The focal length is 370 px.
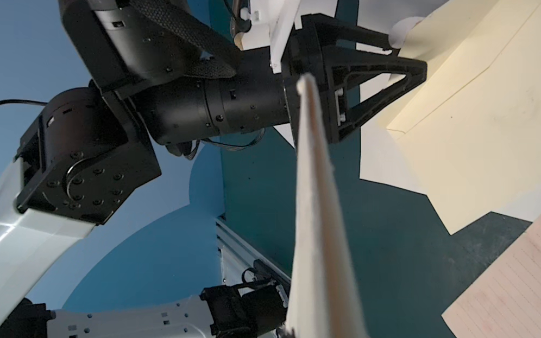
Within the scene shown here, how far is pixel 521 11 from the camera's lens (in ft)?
0.776

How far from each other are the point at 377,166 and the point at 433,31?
0.148m

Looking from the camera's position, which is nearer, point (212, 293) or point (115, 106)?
point (115, 106)

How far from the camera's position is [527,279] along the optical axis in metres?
0.261

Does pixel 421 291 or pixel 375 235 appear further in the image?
pixel 375 235

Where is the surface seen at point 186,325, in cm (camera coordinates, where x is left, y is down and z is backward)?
(11.3, 19.9, -51.9)

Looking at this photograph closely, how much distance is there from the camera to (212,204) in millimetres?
861

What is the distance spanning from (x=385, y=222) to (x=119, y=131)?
0.269m

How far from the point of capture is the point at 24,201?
0.275 m

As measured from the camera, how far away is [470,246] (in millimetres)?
298

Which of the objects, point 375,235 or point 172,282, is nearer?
point 375,235

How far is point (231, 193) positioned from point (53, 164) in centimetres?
52.5

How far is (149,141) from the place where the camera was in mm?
273

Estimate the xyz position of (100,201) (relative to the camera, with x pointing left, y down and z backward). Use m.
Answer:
(0.129, 0.022, -0.292)

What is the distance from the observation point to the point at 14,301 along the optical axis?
34.4 cm

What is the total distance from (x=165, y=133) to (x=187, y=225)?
60.8 cm

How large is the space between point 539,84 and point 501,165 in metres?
0.060

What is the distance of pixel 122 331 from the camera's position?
18.90 inches

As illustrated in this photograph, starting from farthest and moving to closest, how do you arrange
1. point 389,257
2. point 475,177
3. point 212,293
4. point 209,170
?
point 209,170 > point 212,293 > point 389,257 > point 475,177

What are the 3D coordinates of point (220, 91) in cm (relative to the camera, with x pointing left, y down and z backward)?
(3.4, -5.1, -25.5)

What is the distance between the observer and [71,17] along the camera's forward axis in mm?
210

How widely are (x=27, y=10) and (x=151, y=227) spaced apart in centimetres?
43.9

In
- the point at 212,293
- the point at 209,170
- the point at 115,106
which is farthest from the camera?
the point at 209,170
